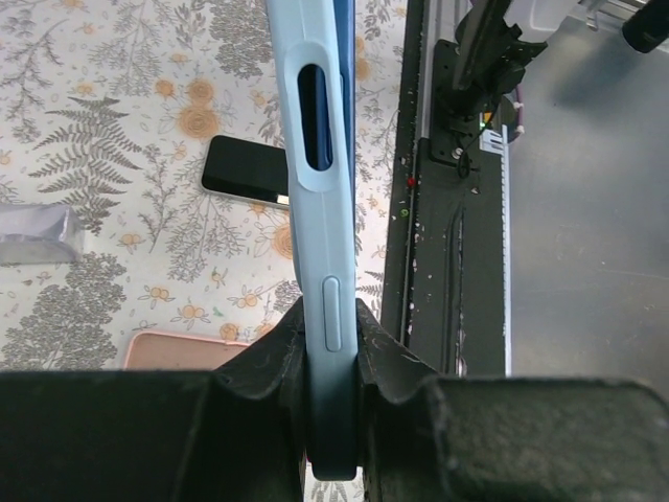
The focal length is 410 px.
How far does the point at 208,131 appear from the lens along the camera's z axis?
0.457 m

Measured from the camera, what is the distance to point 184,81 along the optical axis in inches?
18.39

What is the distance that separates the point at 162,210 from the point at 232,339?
0.151 metres

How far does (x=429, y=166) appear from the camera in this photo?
518mm

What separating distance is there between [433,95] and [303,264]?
527 millimetres

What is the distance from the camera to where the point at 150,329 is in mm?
382

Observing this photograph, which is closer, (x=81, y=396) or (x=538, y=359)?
(x=81, y=396)

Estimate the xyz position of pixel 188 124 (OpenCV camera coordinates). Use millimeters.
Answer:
(-164, -145, 452)

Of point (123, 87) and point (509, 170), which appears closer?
point (123, 87)

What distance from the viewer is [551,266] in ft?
1.710

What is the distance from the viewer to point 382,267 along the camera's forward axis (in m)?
0.462

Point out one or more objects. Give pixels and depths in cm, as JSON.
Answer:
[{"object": "black phone", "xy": [246, 167], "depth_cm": 44.7}, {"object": "silvery packet", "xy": [37, 232], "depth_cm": 33.8}, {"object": "pink case", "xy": [178, 350], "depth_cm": 38.0}, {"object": "light-blue phone case", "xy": [319, 157], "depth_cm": 8.2}]

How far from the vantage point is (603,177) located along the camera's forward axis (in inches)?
23.35

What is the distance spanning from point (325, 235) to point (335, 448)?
5.5 centimetres

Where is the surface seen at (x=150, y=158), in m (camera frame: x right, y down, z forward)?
(-0.197, -0.102, 0.430)

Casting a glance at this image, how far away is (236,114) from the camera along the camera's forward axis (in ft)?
1.548

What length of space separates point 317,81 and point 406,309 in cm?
40.1

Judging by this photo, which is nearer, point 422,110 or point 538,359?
point 538,359
